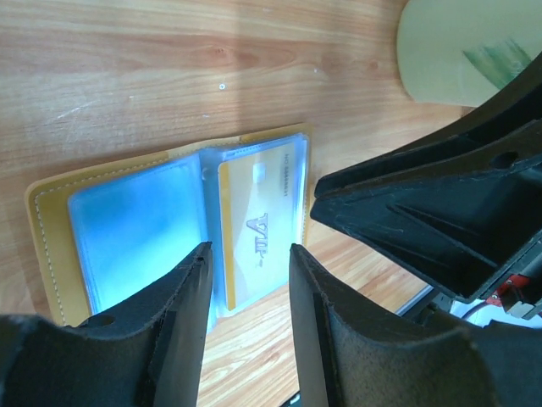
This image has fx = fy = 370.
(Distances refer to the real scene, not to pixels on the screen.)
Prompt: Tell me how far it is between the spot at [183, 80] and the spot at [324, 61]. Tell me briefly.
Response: It comes to 9.8 cm.

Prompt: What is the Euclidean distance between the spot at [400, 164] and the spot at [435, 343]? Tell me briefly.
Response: 14.4 cm

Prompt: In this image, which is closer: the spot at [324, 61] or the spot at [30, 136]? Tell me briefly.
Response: Should be the spot at [30, 136].

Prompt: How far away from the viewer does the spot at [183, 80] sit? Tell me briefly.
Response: Roughly 15.9 cm from the viewpoint.

